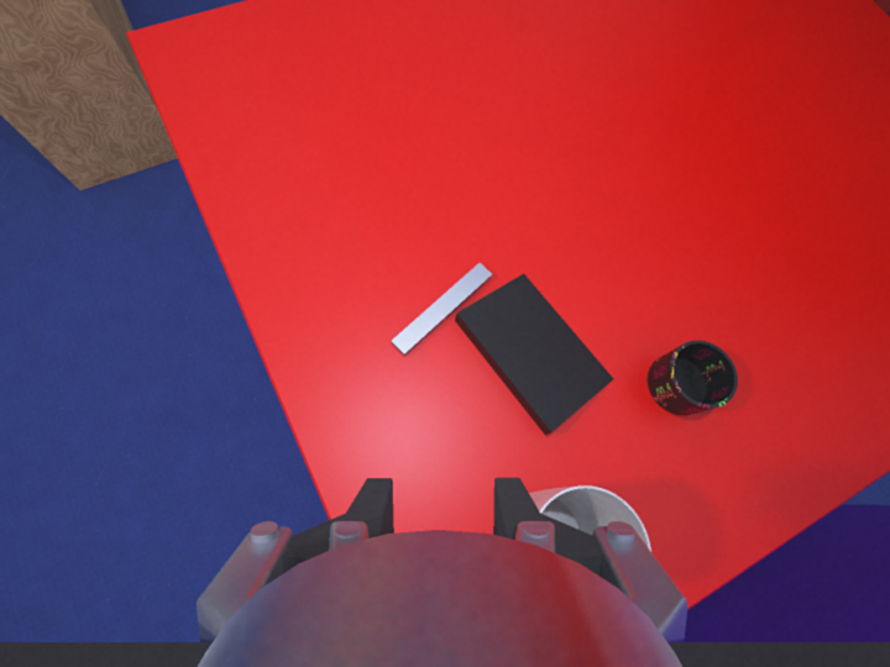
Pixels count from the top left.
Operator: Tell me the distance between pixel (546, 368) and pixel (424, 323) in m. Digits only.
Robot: 0.116
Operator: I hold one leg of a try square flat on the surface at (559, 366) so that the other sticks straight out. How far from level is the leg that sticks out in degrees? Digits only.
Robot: 77
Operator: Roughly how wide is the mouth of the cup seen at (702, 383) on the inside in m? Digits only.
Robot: 0.053
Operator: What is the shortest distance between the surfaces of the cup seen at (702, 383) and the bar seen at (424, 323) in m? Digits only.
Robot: 0.169
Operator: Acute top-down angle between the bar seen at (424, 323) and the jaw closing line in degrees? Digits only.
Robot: 45
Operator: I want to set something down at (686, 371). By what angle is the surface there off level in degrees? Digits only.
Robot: 0
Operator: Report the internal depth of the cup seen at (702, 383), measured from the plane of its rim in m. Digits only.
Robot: 0.039
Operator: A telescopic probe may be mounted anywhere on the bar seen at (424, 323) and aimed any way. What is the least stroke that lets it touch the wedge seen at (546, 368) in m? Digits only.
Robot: 0.007
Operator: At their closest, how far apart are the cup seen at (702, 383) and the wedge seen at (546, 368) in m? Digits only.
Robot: 0.031
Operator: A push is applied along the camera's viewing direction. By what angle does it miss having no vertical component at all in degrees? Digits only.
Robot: 71
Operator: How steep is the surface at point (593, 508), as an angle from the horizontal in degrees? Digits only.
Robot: 89
